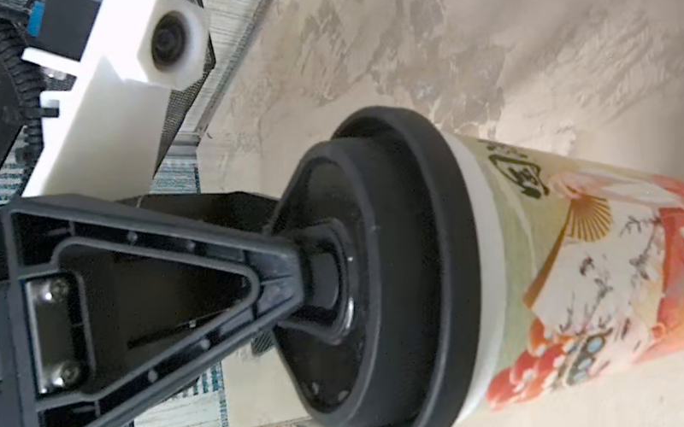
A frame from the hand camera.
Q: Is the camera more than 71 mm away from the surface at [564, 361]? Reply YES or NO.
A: YES
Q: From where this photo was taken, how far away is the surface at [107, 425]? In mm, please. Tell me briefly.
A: The surface at [107, 425] is at a depth of 184 mm.
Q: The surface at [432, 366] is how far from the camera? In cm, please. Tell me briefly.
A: The depth of the surface at [432, 366] is 13.4 cm.
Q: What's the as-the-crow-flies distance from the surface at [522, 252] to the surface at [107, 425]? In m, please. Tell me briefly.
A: As the crow flies, the surface at [522, 252] to the surface at [107, 425] is 0.126 m.
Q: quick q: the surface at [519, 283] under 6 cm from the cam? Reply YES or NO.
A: NO
